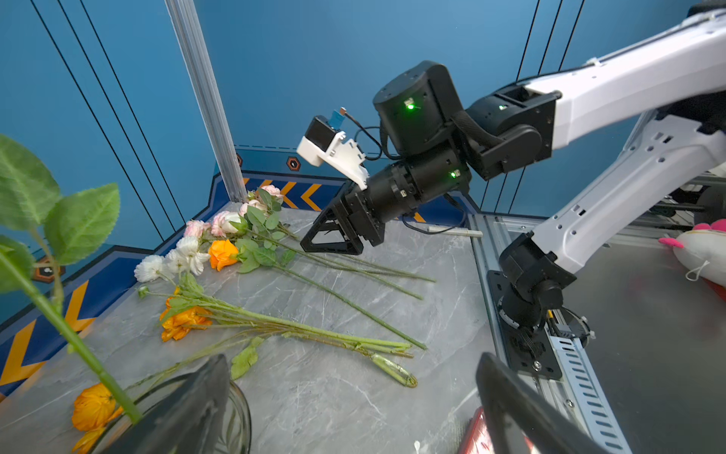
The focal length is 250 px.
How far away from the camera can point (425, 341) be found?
42.9 centimetres

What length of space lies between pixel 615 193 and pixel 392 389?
14.90 inches

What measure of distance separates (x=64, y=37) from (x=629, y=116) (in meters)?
0.793

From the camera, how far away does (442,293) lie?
506 millimetres

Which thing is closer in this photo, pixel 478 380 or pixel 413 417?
pixel 478 380

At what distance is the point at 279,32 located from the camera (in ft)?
1.933

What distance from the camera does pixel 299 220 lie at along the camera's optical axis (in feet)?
2.342

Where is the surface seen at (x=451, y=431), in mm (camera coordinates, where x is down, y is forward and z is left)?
(256, 332, -129)

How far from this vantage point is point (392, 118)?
240mm

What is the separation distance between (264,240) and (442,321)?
0.417 m

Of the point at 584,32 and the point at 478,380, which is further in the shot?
the point at 584,32

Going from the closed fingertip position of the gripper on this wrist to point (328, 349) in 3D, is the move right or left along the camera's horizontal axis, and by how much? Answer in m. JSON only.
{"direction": "left", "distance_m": 0.042}

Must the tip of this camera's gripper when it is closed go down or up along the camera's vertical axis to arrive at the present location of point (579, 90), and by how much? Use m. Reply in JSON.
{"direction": "up", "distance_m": 0.163}

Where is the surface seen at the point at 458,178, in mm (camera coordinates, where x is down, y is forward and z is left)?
(-44, 267, -110)

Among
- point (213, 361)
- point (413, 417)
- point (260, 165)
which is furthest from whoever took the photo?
point (260, 165)

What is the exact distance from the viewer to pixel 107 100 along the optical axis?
48.8 cm

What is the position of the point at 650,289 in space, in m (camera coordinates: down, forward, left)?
(0.124, 0.500, -0.586)

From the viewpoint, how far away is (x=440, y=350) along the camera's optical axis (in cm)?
41.6

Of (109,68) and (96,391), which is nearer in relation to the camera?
(96,391)

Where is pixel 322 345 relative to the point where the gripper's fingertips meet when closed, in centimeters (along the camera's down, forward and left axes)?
(14.4, 33.5, 5.2)

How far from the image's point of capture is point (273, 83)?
65.5 cm

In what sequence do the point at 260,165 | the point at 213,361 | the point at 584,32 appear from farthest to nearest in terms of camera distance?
1. the point at 260,165
2. the point at 584,32
3. the point at 213,361

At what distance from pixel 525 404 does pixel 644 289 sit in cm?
68.5

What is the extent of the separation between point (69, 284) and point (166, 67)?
0.472 meters

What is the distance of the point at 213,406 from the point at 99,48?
2.217 ft

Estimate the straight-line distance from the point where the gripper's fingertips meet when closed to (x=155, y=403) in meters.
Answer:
0.173

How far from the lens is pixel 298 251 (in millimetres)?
586
